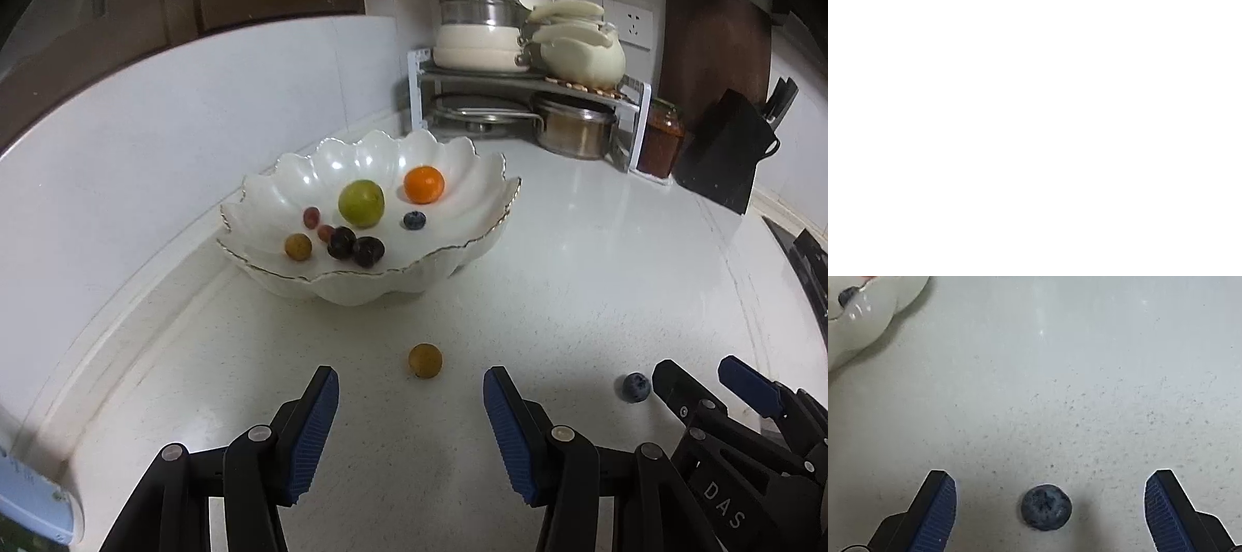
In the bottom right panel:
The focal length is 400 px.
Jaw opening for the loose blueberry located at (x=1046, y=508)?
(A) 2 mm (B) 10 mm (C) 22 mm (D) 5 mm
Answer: C
